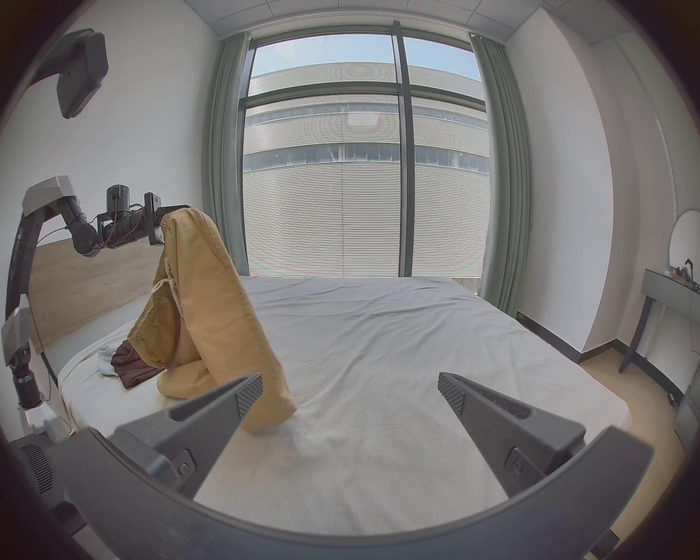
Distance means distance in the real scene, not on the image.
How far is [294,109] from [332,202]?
0.957 metres

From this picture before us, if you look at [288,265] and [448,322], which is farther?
[288,265]

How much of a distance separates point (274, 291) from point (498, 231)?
1747mm

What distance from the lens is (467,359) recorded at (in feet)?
1.649

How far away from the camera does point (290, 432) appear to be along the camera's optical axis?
314 mm

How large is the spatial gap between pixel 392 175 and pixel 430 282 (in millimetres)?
927

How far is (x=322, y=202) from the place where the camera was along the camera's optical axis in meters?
1.491

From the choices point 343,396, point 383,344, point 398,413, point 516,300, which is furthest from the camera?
point 516,300

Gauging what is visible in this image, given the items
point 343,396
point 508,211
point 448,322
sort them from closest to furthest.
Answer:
point 343,396 < point 448,322 < point 508,211

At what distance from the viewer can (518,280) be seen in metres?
1.295

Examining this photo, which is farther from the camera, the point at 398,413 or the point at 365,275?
the point at 365,275

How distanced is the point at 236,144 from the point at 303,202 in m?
0.800

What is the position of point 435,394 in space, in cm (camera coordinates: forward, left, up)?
(39.0, -20.7, -27.5)

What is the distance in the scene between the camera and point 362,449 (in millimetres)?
278

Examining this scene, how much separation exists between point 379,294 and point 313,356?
63.2 cm

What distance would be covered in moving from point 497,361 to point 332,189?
153.7 centimetres

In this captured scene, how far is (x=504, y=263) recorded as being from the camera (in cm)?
130.8

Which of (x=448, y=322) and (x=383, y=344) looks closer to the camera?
(x=383, y=344)

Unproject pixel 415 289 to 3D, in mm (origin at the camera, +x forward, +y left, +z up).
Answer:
(1178, -421, -59)

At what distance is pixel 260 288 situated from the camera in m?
1.190

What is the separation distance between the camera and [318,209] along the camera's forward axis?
150.6cm

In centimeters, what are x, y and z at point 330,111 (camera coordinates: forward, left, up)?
(128.4, 17.0, 145.2)

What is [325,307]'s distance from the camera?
92.8 centimetres
